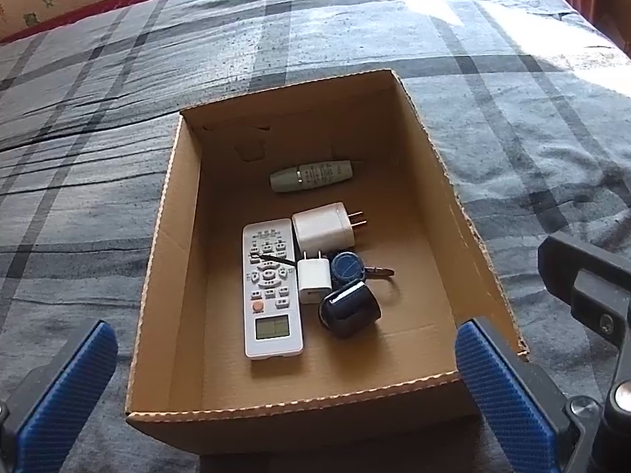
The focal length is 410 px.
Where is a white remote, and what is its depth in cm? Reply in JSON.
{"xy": [267, 289], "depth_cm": 34.5}
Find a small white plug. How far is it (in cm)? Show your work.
Pixel: (312, 278)
Edges: (312, 258), (316, 303)
Span in the image = sqrt((316 - 312)**2 + (303 - 258)**2) = 45 px
Actual span ~ 3.8 cm
Depth = focal length * actual span / span in the image = 410 * 3.8 / 45 = 34.6 cm
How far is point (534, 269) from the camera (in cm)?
31.8
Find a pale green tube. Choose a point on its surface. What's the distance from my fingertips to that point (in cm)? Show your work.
Where the fingertips would meet: pixel (281, 311), depth ~ 13.1 cm
Pale green tube: pixel (312, 176), depth ~ 42.7 cm
Forward = object depth - fingertip depth = 42.7 - 13.1 = 29.6 cm
Right of the fingertips ~ 3.1 cm
Down from the fingertips ~ -6.4 cm
Total distance = sqrt(forward**2 + right**2 + down**2) = sqrt(29.6**2 + 3.1**2 + (-6.4)**2) = 30.4 cm
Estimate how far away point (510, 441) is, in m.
0.073
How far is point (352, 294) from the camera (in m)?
0.304
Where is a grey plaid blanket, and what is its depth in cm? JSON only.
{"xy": [23, 176], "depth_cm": 56.9}
